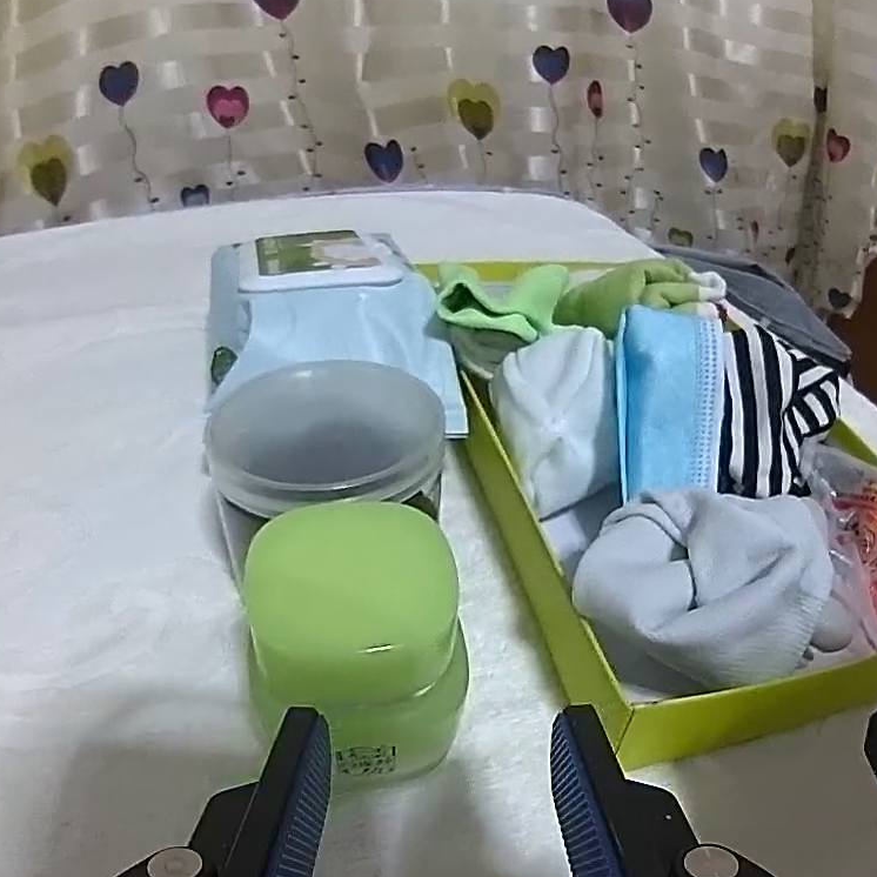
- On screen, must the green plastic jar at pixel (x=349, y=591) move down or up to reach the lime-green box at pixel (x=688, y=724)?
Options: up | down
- down
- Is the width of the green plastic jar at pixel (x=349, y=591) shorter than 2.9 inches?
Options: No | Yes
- Yes
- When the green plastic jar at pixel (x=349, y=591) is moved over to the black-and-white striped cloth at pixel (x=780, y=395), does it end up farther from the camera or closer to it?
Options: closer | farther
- farther
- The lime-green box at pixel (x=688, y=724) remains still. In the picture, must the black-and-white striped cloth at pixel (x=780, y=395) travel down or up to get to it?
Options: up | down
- down
